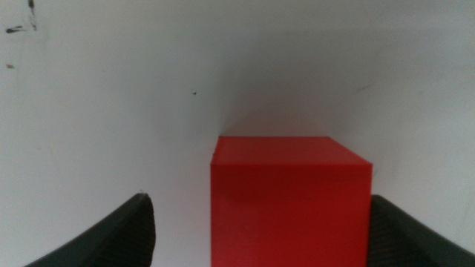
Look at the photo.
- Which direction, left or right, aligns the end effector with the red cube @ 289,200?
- Right for the red cube @ 289,200.
